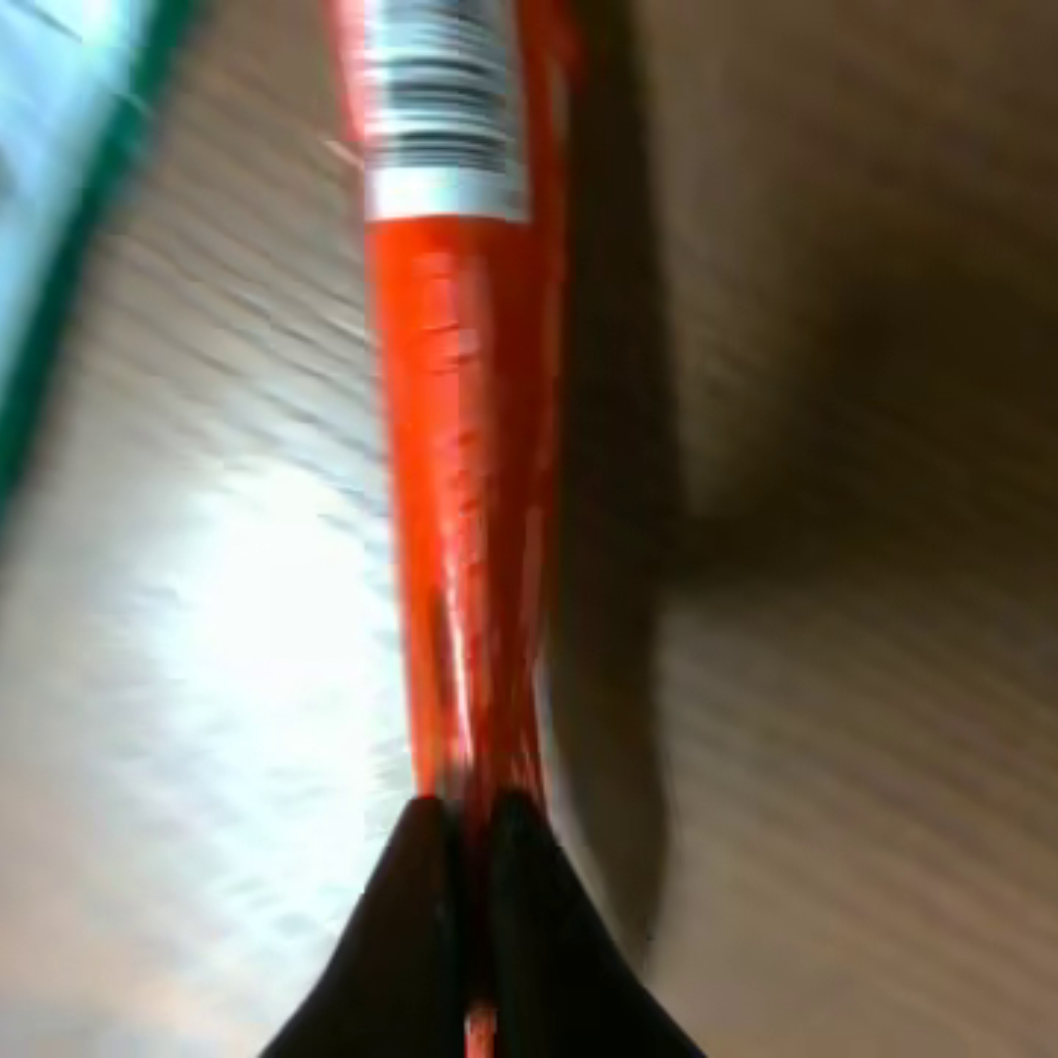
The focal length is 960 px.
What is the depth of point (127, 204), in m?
0.116
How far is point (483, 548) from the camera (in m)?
0.088
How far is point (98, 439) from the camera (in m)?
0.126
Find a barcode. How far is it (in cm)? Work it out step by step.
Location: (442, 101)
Opposite edges: (368, 110), (521, 110)
Apparent size = 521 - 368 = 153 px
Real size ≈ 1.4 cm
Distance = focal length * real size / apparent size = 960 * 1.4 / 153 = 8.8 cm
